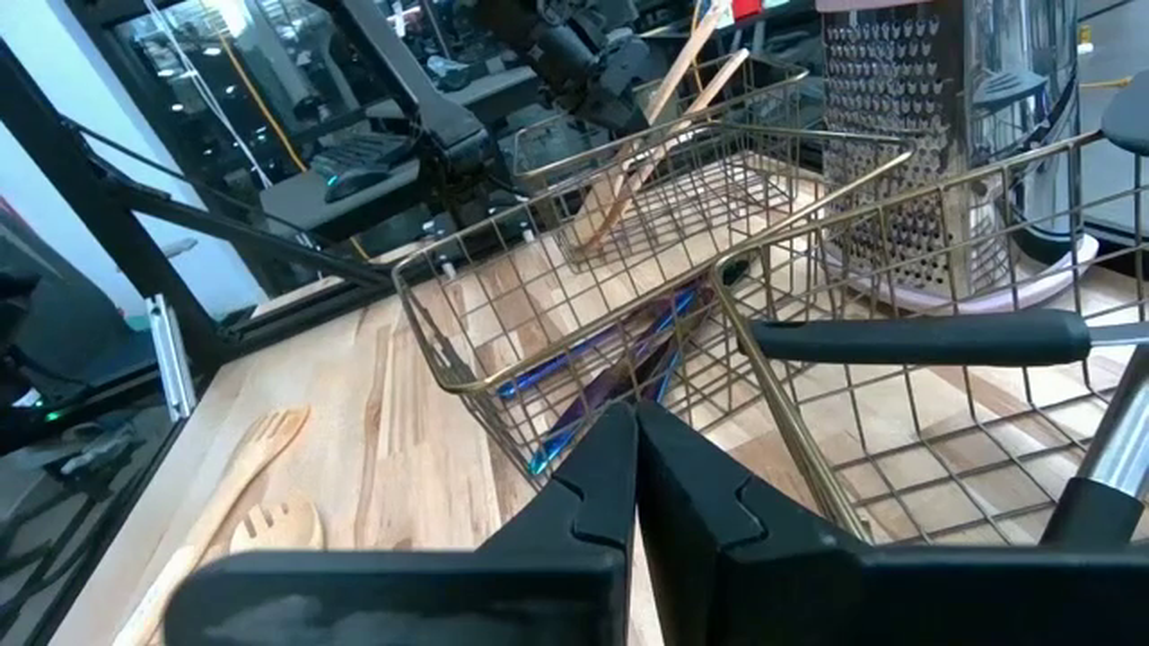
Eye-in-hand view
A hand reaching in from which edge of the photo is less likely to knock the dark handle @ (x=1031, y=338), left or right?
Left
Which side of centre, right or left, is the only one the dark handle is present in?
Right
